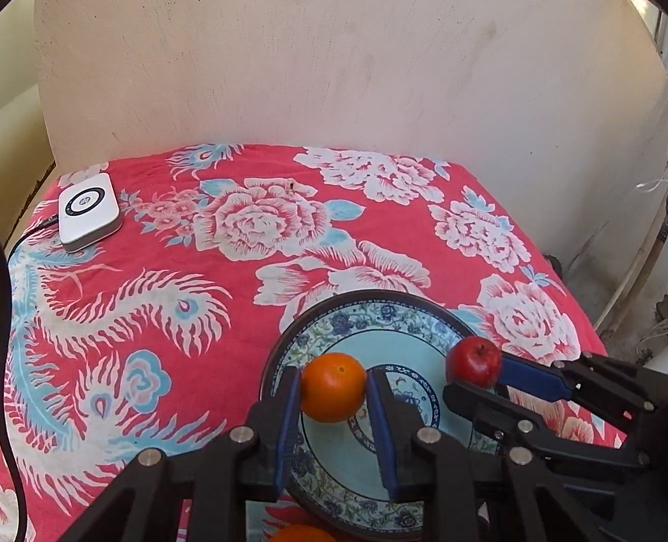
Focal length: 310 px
the red floral cloth at pixel (143, 305) vs the apple at pixel (474, 362), which is further away
=> The red floral cloth
What's the distance from my viewpoint to the blue-patterned plate at pixel (384, 318)?
=> 19.3 cm
What's the depth to the surface at (331, 270)?
=> 22.3 cm
Of the surface at (482, 178) and the surface at (335, 274), which lies nearer to the camera?
=> The surface at (335, 274)
I'd like the distance from the camera to the surface at (484, 440).
=> 14.5 cm
Find the distance between the surface at (214, 119) and the camera.
=> 28.8 cm
Which of the two, the surface at (296, 336) or the surface at (231, 231), is further from the camera?
=> The surface at (231, 231)
How far are the red floral cloth at pixel (143, 305) and the blue-patterned plate at pixel (384, 318) from each other?
=> 15.7 cm
